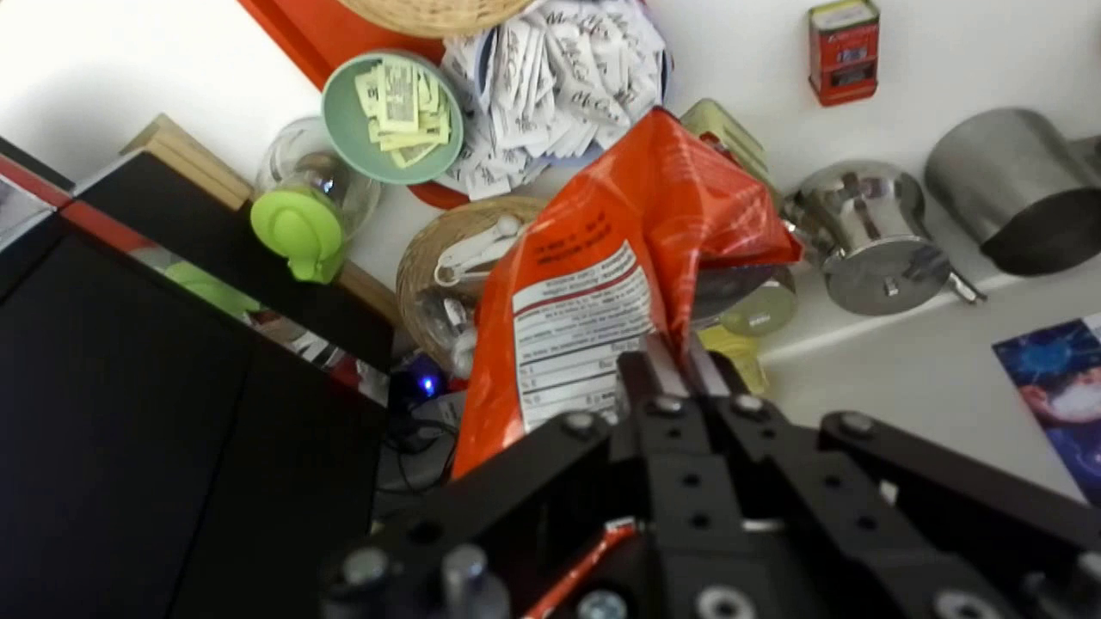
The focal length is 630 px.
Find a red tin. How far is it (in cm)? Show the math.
Position in the image: (843, 60)
Opposite edges: (809, 54), (878, 52)
Size in pixels = √((878 − 809)² + (54 − 52)²) = 69 px
Actual size ≈ 5.1 cm
Depth = focal length × actual size ÷ size in pixels = 630 × 5.1 ÷ 69 = 46.6 cm
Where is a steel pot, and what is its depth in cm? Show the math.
Position in the image: (869, 232)
Opposite edges: (832, 165), (913, 309)
Size in pixels = √((913 − 832)² + (309 − 165)²) = 165 px
Actual size ≈ 14.7 cm
Depth = focal length × actual size ÷ size in pixels = 630 × 14.7 ÷ 165 = 56.1 cm
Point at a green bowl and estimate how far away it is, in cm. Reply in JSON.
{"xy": [351, 142], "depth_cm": 54.3}
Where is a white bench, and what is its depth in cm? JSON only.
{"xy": [739, 43], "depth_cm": 53.8}
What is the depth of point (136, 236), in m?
0.517
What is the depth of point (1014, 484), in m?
0.105
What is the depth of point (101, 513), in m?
0.405
